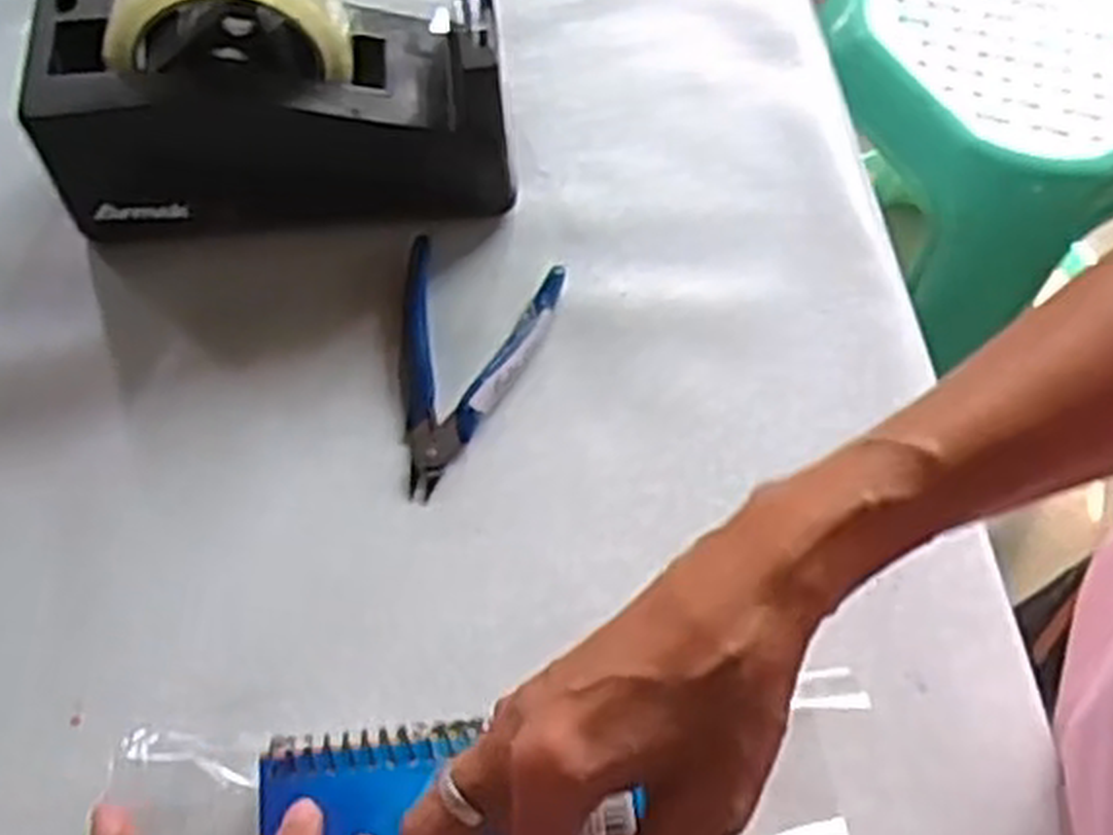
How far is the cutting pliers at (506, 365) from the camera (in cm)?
49.9
